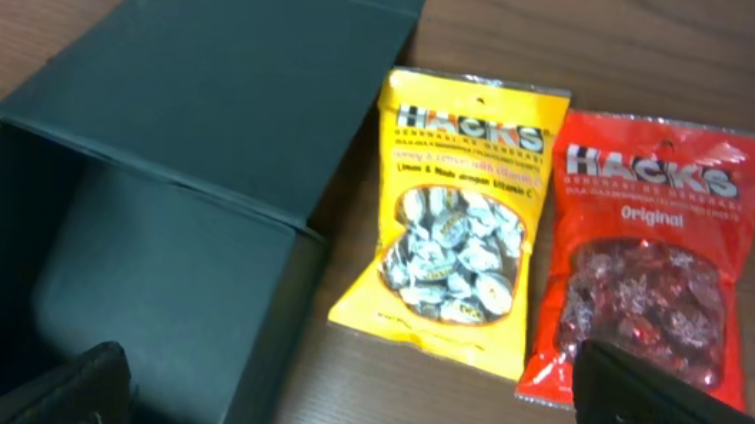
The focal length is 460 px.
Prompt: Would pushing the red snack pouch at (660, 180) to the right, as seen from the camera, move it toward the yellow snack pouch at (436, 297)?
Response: No.

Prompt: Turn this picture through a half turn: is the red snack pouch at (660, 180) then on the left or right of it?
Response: Left.

